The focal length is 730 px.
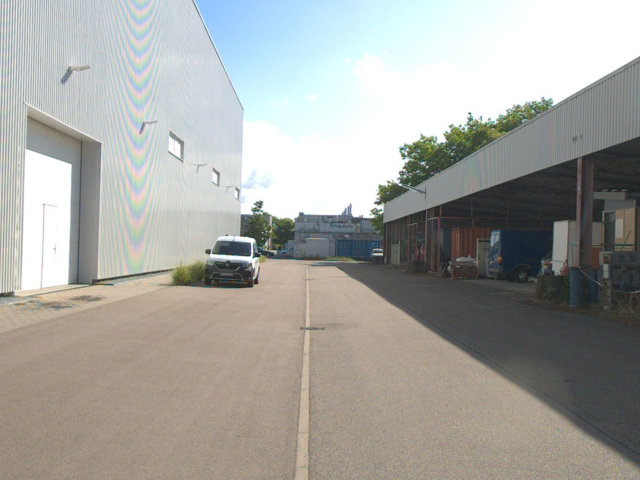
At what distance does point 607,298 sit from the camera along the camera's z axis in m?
18.2

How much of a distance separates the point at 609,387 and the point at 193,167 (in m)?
36.7

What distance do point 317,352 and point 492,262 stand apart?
79.4 ft

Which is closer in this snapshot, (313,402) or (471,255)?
(313,402)

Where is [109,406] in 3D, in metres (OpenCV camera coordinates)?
(-1.96, 1.47, 6.80)

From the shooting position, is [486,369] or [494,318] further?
[494,318]

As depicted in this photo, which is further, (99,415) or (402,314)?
(402,314)

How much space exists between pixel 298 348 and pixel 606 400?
5.30 m

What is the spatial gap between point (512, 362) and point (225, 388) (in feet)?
13.5

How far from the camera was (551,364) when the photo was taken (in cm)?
972

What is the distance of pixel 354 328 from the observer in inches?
577

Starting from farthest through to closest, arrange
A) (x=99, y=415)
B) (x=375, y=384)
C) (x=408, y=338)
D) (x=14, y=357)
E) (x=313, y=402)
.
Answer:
(x=408, y=338)
(x=14, y=357)
(x=375, y=384)
(x=313, y=402)
(x=99, y=415)

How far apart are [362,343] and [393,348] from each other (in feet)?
2.53

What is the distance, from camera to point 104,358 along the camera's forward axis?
9.62m

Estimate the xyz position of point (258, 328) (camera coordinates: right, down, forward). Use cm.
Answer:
(-118, 162, 1400)

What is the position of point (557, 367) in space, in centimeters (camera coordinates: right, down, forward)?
(307, 156, 947)

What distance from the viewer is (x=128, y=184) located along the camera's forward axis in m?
27.5

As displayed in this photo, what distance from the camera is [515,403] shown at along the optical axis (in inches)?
287

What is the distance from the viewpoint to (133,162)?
28.1m

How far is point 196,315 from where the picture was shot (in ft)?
52.2

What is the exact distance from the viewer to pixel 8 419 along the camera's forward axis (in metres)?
6.03

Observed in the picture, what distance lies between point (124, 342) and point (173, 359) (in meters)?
1.87

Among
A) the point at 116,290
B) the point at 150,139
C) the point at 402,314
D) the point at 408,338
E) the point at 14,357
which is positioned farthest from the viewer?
the point at 150,139
